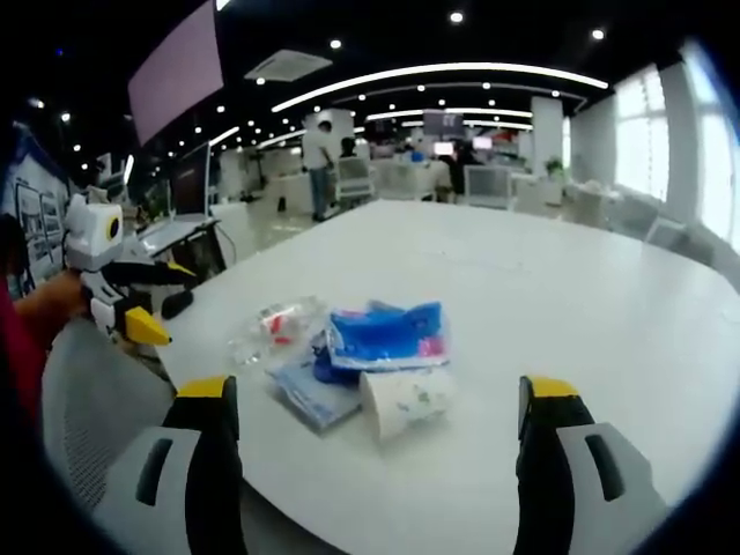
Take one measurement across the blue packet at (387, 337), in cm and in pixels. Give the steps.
True size ≈ 13.9 cm
Edge pixels: (326, 337), (444, 337)
Size in the image = 444 - 326 = 118 px
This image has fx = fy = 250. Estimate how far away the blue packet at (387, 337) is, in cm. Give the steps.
Depth = focal length * true size / size in the image = 250 * 13.9 / 118 = 29.4 cm
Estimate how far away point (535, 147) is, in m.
3.950
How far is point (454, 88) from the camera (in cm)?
392.6
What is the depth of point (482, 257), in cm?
56.5
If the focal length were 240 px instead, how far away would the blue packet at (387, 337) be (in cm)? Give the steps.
Depth = focal length * true size / size in the image = 240 * 13.9 / 118 = 28.3 cm
